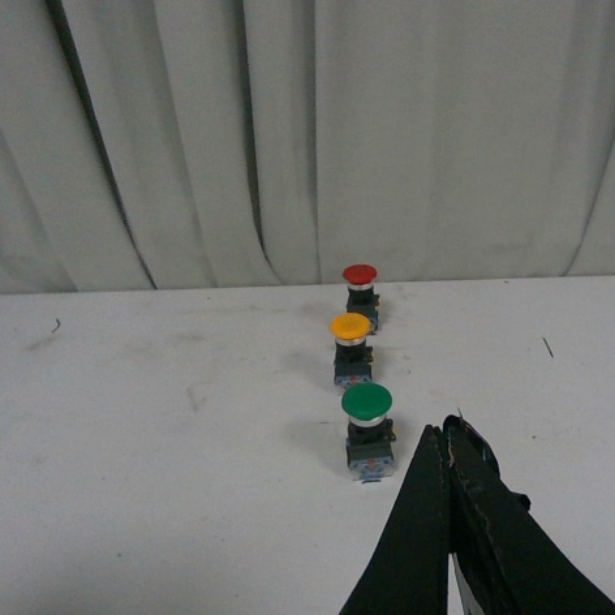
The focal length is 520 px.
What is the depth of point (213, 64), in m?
0.526
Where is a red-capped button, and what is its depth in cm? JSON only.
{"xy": [356, 274], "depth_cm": 57.3}
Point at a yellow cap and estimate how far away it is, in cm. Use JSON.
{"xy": [347, 326], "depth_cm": 48.4}
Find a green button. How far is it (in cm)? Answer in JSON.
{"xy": [368, 400], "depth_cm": 39.3}
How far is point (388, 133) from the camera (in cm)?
57.9
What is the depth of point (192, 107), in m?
0.549
